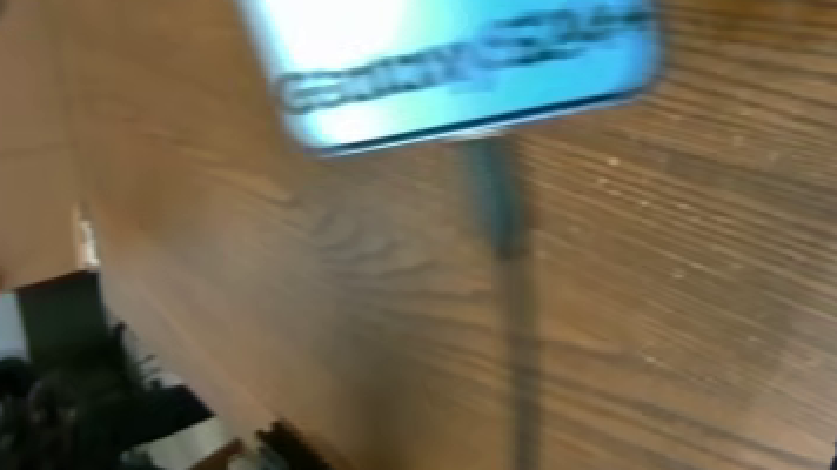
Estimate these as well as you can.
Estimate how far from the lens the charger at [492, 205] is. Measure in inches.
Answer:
13.7
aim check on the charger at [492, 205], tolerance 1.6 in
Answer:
no
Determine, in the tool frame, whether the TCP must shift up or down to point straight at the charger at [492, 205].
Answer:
down
